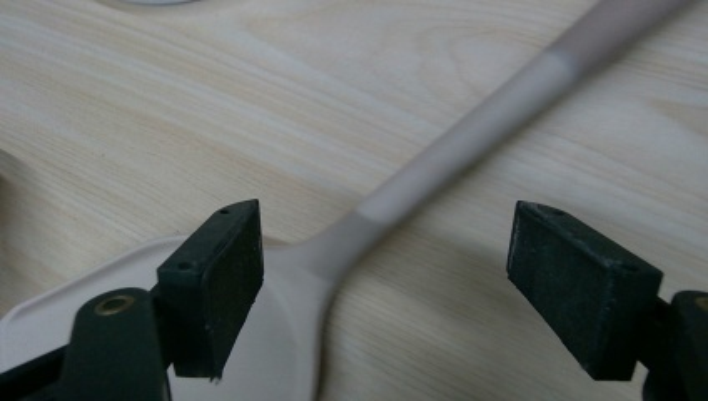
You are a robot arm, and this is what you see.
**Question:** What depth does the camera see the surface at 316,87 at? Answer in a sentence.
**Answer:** From where the picture was taken, the surface at 316,87 is about 144 mm away.

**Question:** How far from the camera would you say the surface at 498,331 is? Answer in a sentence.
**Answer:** The image puts the surface at 498,331 at a depth of 118 mm.

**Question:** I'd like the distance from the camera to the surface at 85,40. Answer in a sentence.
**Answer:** The surface at 85,40 appears at a camera distance of 175 mm.

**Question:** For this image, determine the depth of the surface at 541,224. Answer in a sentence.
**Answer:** The surface at 541,224 is at a depth of 83 mm.

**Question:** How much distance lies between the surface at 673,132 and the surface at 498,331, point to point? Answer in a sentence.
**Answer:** Measured point to point, the surface at 673,132 and the surface at 498,331 are 85 mm apart.

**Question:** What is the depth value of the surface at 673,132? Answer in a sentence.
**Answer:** The z-distance from the camera to the surface at 673,132 is 115 mm.

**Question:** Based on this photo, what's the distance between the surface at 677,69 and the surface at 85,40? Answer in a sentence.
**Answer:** Going straight from the surface at 677,69 to the surface at 85,40 covers 245 mm.

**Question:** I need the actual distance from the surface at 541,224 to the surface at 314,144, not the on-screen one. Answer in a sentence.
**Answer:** Going straight from the surface at 541,224 to the surface at 314,144 covers 87 mm.

